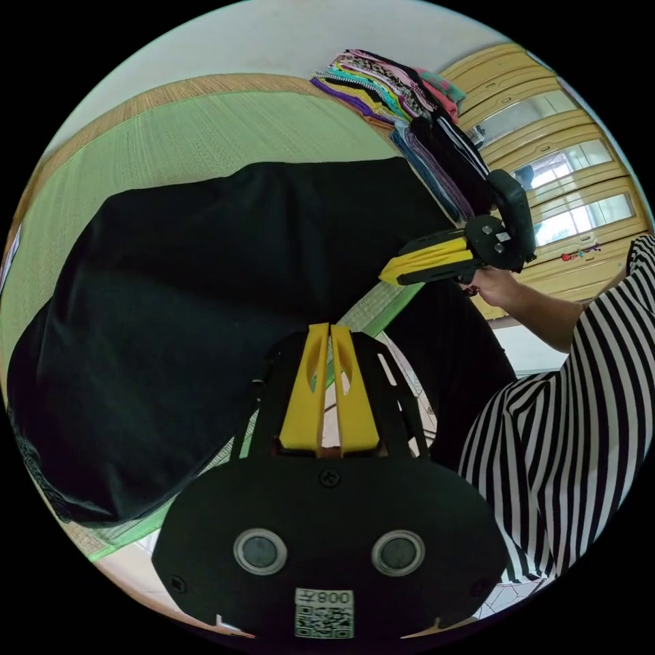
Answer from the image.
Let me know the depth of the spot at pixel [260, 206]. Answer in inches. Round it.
That's 9 inches.
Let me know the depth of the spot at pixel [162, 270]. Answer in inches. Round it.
That's 6 inches.
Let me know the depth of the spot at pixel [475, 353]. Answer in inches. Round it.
That's 13 inches.
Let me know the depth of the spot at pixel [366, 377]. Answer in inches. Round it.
That's 3 inches.
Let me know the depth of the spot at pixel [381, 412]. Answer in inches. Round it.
That's 3 inches.
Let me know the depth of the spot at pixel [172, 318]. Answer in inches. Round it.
That's 6 inches.
